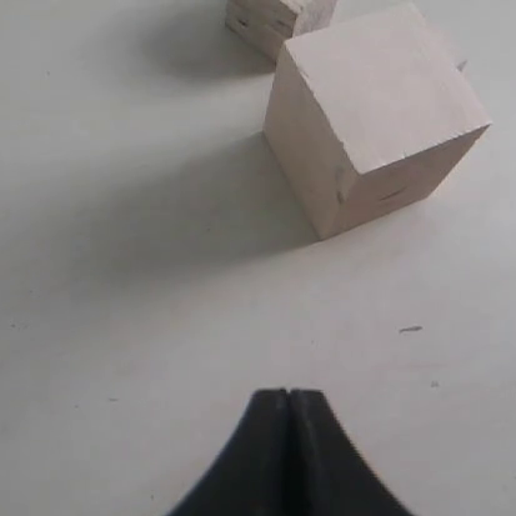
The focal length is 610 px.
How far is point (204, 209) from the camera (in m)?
0.350
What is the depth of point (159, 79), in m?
0.375
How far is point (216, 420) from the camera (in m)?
0.311
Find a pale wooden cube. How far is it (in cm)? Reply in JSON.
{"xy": [374, 113], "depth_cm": 29.7}
